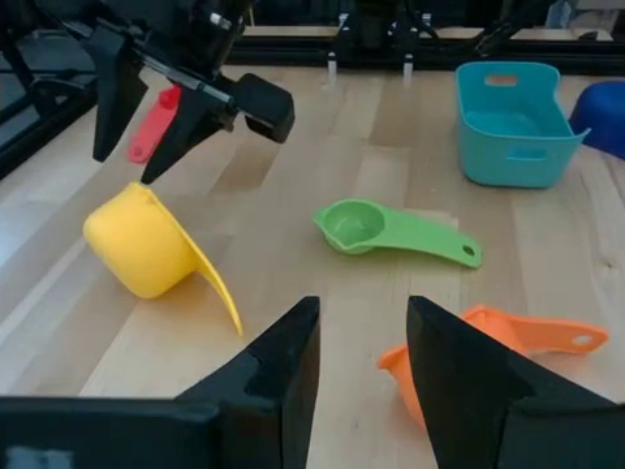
If a tape measure were stretched from the yellow cup seen at (138, 239) to the light blue cup seen at (520, 142), which way would it unroll in the image, left or right?
right
Which half of the picture would contain the light blue cup seen at (520, 142), right or left, after a flip that keeps the left and right edges where they are?
right
